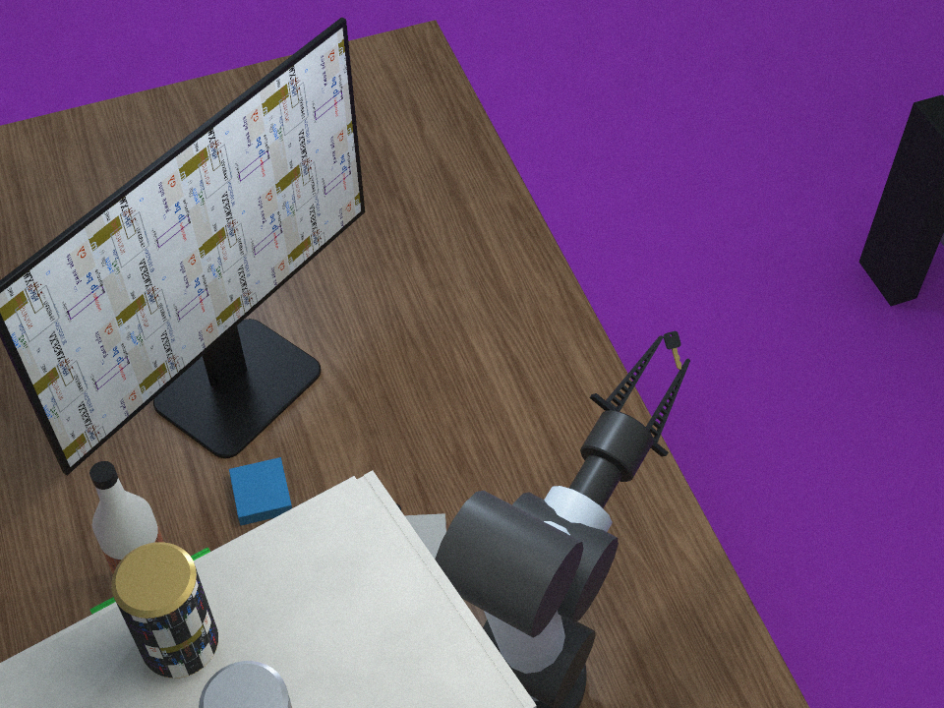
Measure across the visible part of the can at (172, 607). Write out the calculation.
Actual span ≈ 6.4 cm
Endpoints: (127, 625), (205, 594)
Apparent span = √((205 - 127)² + (625 - 594)²) = 84 px
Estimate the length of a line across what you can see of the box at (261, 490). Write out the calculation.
Actual span ≈ 7.5 cm
Endpoints: (234, 497), (286, 485)
Apparent span = √((286 - 234)² + (497 - 485)²) = 53 px
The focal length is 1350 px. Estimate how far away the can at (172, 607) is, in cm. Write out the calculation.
Depth = focal length × actual span / apparent span = 1350 × 6.4 / 84 = 102.9 cm
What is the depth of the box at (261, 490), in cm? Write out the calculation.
Depth = focal length × actual span / apparent span = 1350 × 7.5 / 53 = 191.0 cm
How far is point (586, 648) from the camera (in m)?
1.684
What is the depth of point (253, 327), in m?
2.125
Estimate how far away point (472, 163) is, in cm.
235.3
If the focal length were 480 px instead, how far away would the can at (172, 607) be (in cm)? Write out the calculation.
Depth = focal length × actual span / apparent span = 480 × 6.4 / 84 = 36.6 cm
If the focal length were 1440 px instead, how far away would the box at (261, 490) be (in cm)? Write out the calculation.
Depth = focal length × actual span / apparent span = 1440 × 7.5 / 53 = 203.8 cm
